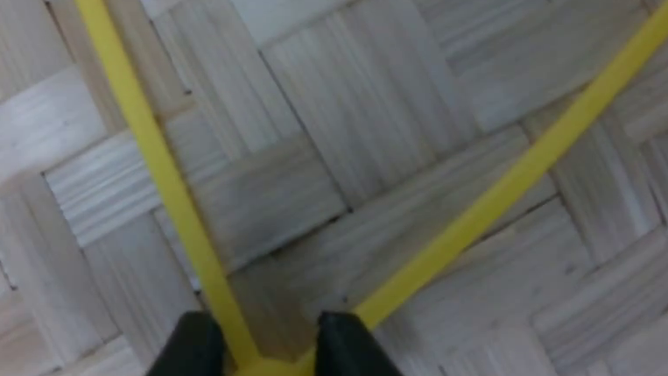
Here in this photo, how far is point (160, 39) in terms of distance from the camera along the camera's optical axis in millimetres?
137

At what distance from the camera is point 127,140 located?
13.5 cm

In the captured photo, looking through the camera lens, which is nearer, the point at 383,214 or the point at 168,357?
the point at 168,357

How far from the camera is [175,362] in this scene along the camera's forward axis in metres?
0.097

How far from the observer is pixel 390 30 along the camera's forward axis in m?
0.139

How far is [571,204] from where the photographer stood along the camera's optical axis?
140 millimetres

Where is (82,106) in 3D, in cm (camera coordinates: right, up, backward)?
(-4.4, 1.4, -13.6)

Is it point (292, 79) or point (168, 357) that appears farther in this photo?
point (292, 79)

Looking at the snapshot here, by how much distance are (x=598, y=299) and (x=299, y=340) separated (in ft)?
0.168

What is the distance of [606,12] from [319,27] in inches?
1.96

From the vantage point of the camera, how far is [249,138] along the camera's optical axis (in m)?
0.137

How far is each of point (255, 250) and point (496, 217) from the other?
0.137ft

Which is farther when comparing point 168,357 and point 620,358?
point 620,358

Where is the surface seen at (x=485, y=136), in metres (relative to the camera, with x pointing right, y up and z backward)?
(0.026, 0.009, -0.140)

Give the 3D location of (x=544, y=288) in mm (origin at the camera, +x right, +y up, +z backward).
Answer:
(36, -17, -140)

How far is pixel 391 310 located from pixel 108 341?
0.050 metres

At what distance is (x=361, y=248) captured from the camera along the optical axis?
138 millimetres

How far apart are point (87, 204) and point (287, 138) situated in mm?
37

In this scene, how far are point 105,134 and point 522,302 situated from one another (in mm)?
78

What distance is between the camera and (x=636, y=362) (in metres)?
0.143

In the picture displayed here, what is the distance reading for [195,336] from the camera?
0.344ft
